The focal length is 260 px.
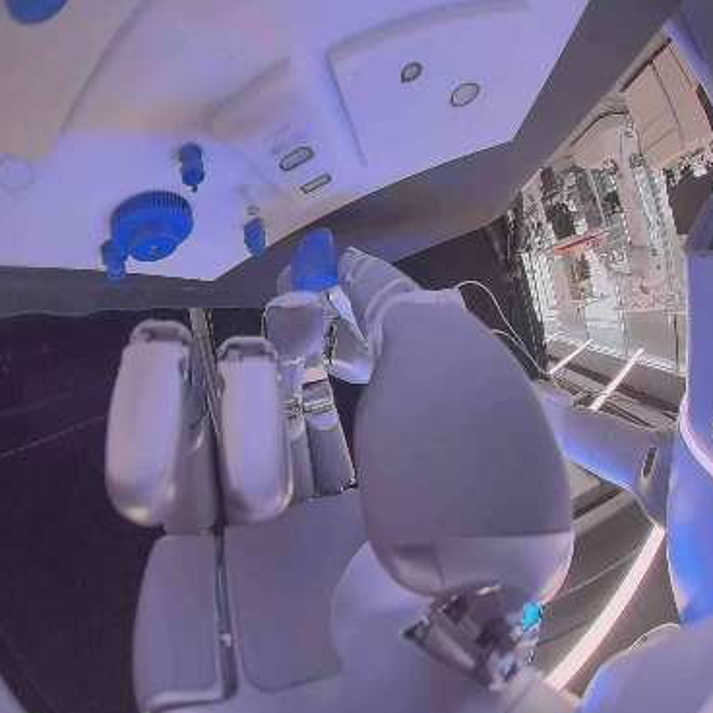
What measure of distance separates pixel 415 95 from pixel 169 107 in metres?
0.135

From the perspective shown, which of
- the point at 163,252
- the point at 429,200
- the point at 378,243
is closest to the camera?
the point at 163,252

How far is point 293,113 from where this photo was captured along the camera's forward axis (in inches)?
4.48

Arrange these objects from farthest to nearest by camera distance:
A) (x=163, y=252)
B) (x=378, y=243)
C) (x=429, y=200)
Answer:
(x=378, y=243) → (x=429, y=200) → (x=163, y=252)

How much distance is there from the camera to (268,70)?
8.9 centimetres

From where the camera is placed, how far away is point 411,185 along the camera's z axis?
262 mm

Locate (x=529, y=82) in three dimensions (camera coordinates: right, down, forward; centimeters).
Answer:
(12.6, -15.7, 12.2)

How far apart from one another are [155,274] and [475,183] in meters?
0.402

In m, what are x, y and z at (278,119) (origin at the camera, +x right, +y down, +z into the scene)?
(-0.042, -0.101, 0.113)

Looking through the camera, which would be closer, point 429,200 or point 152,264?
point 152,264

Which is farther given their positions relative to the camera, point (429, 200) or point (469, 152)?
point (429, 200)

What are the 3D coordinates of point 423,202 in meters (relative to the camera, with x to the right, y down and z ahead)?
(0.091, -0.166, 0.321)

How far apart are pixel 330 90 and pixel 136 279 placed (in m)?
0.254

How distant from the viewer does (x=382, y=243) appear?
0.457 m

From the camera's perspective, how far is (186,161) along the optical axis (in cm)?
11.1

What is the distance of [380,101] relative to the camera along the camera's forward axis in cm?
12.3

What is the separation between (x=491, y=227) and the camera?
0.619 metres

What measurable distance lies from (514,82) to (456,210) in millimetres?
280

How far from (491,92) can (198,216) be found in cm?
23.2

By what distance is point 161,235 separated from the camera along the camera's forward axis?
141 millimetres

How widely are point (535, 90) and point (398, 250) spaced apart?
0.418m

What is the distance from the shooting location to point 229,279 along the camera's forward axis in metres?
0.349

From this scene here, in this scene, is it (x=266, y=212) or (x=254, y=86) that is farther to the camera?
(x=266, y=212)
